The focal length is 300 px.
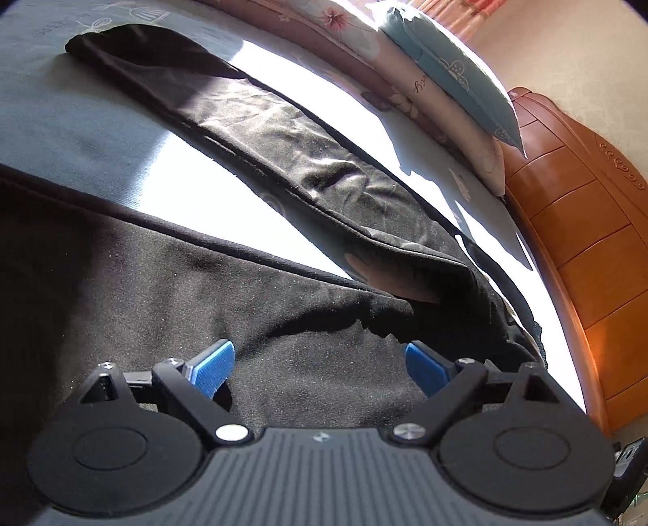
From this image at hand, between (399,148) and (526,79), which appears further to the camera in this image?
(526,79)

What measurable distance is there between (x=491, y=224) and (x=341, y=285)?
69.0 centimetres

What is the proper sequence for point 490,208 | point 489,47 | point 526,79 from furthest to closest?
point 489,47
point 526,79
point 490,208

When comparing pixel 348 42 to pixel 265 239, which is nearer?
pixel 265 239

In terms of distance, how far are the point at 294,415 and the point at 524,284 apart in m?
0.726

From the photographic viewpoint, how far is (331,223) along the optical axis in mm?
266

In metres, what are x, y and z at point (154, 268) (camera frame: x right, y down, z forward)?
(-0.096, -0.003, 0.157)

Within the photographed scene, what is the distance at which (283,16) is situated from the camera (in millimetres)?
611

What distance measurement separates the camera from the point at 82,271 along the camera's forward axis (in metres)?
0.129

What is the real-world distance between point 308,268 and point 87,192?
170 millimetres

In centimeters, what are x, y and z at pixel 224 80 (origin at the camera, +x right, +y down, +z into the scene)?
(-12.8, -25.7, 32.7)

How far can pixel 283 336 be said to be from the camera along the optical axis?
19.0cm

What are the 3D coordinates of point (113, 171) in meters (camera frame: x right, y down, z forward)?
(-0.149, -0.074, 0.171)

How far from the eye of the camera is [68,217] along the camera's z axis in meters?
0.132

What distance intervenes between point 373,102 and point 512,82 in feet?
5.119

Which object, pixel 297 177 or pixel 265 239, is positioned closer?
pixel 265 239

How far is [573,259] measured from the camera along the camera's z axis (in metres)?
0.807

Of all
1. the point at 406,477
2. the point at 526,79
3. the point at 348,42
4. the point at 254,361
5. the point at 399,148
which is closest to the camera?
the point at 406,477

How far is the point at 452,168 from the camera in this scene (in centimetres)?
81.0

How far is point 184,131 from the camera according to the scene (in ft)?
0.760

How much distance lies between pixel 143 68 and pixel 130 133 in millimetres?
134

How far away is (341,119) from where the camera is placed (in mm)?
471

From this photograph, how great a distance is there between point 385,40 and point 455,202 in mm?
543
